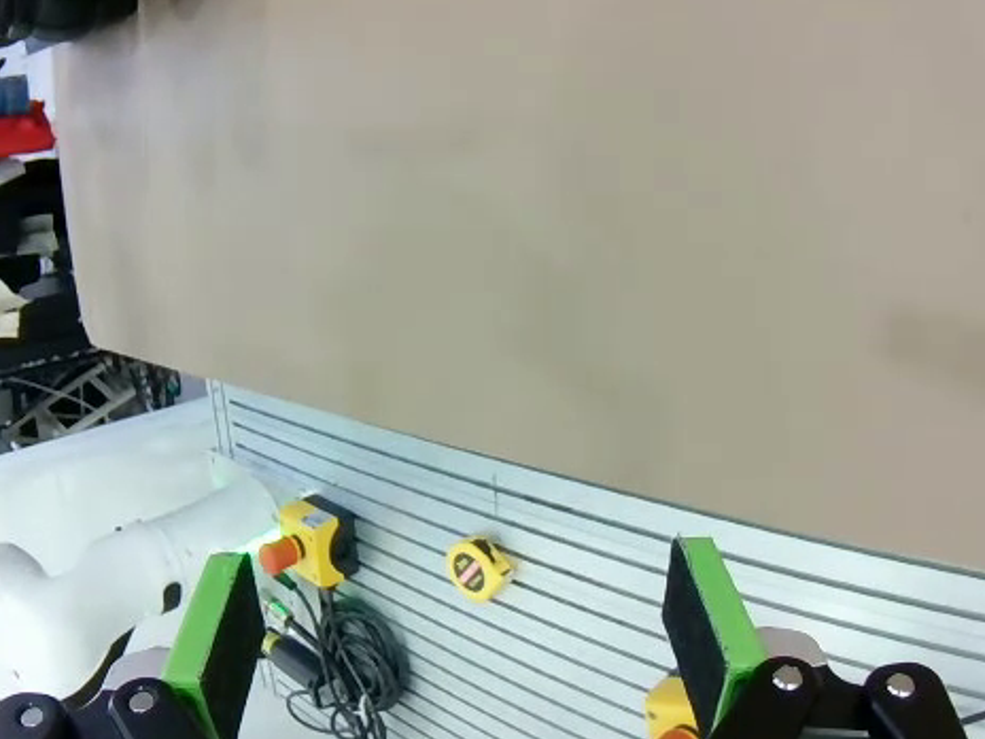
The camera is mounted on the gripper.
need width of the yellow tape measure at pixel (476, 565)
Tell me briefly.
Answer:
For the yellow tape measure at pixel (476, 565), the width is 5.9 centimetres.
